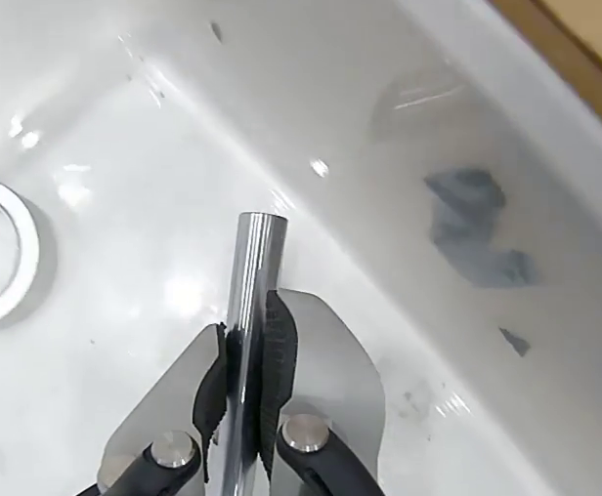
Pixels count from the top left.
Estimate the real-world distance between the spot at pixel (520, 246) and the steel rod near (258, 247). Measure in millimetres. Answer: In the real scene, the spot at pixel (520, 246) and the steel rod near (258, 247) are separated by 63 millimetres, point to point.
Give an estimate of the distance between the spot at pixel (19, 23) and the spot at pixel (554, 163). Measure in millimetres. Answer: The real-world distance between the spot at pixel (19, 23) and the spot at pixel (554, 163) is approximately 177 millimetres.
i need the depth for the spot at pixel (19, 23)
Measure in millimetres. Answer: Relative to the camera, the spot at pixel (19, 23) sits at a depth of 168 millimetres.
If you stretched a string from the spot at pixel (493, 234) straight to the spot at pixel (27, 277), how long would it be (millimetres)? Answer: A straight line from the spot at pixel (493, 234) to the spot at pixel (27, 277) would be 136 millimetres long.
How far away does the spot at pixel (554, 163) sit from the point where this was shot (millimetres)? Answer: The camera sees the spot at pixel (554, 163) at a depth of 69 millimetres.
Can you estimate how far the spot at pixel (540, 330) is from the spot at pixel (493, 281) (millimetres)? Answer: The spot at pixel (493, 281) and the spot at pixel (540, 330) sit about 14 millimetres from each other.
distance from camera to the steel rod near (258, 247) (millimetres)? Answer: The depth of the steel rod near (258, 247) is 126 millimetres.
